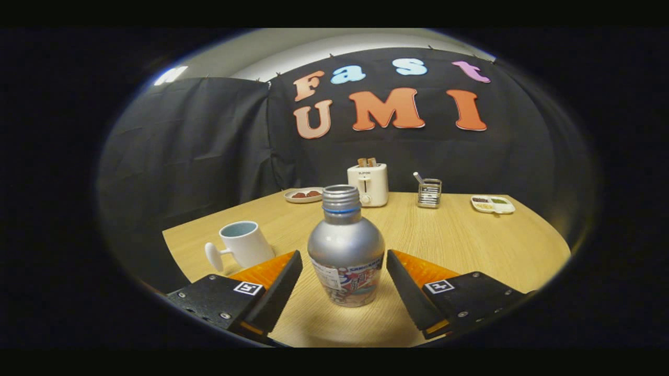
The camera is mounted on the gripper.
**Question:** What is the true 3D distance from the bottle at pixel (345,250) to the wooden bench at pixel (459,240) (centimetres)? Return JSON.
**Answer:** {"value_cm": 29.7}

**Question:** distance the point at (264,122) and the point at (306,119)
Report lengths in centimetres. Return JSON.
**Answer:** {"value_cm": 30.6}

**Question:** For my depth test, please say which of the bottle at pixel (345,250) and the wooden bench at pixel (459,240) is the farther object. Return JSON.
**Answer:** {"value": "wooden bench"}

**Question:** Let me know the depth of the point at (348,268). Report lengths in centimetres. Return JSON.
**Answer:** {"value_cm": 12.6}

